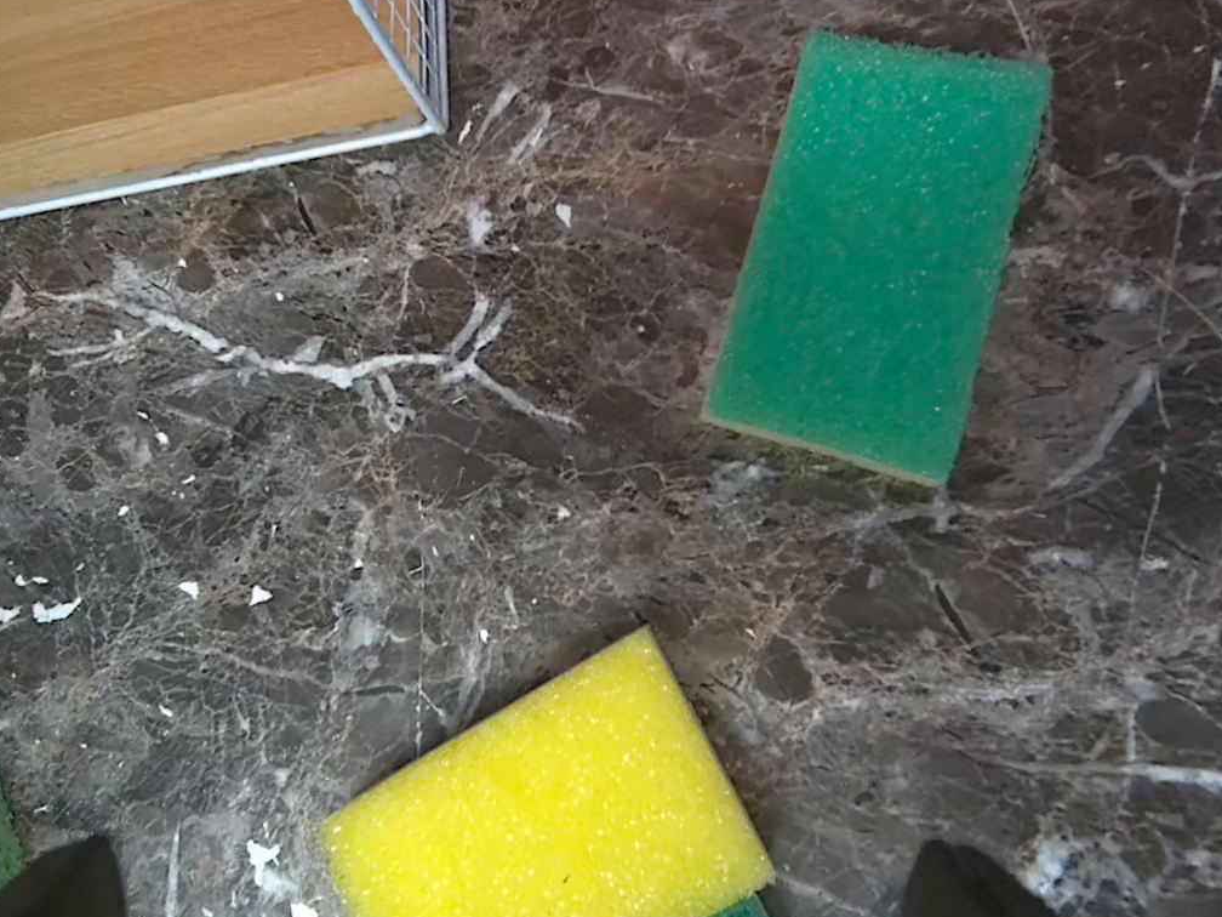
In image terms, which way, left or right, should the gripper shift to go from the paler green sponge at (883,254) over to the yellow sponge at (541,839)? Answer in JSON. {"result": "left"}
Viewing this photo the right way up, on which side of the paler green sponge at (883,254) does the yellow sponge at (541,839) appear: right or left? Answer in JSON. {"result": "left"}
Scanning upward from the bottom edge of the image, which of the paler green sponge at (883,254) or the yellow sponge at (541,839) do you hit last? Answer in JSON. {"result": "the paler green sponge"}
